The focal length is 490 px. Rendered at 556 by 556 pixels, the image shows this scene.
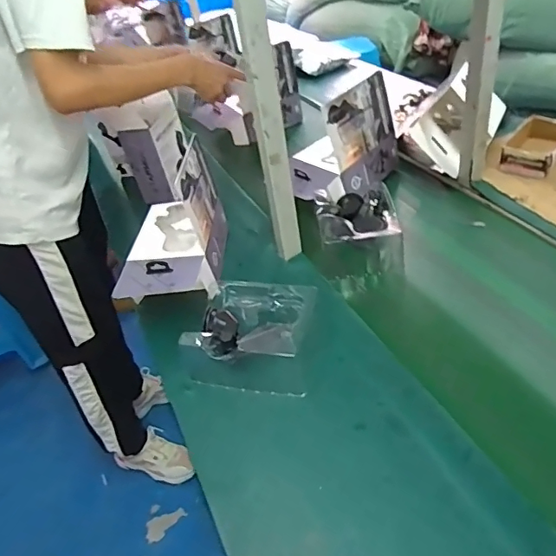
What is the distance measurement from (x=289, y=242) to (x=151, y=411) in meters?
0.98

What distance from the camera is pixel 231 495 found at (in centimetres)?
63.5

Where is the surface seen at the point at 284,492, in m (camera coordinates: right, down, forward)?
(0.008, 0.275, 0.633)

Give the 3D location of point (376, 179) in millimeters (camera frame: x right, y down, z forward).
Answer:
(233, -233, 1169)

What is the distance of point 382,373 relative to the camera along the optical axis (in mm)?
724

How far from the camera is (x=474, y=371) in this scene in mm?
826

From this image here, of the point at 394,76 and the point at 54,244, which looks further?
the point at 394,76

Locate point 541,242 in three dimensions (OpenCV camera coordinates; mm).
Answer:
(497, -66, 930)

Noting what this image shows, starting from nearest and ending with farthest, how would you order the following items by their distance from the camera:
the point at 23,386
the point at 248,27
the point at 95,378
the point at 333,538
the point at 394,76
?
the point at 333,538 < the point at 248,27 < the point at 95,378 < the point at 394,76 < the point at 23,386

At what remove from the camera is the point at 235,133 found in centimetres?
144.5

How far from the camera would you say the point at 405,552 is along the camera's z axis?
55.4 cm

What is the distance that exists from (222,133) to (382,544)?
1.19 m

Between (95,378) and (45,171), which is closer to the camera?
(45,171)

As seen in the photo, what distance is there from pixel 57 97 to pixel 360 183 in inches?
25.31

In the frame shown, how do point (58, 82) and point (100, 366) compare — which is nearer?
point (58, 82)

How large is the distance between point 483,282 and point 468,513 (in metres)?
0.43

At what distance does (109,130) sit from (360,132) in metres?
0.70

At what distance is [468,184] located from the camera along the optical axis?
3.618 feet

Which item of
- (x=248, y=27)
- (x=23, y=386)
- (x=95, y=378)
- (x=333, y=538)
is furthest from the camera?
(x=23, y=386)

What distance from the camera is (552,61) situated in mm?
1747

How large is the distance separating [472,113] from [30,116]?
86.7cm

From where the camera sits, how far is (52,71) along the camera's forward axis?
2.718 feet

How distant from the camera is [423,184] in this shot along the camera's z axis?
115.7 cm
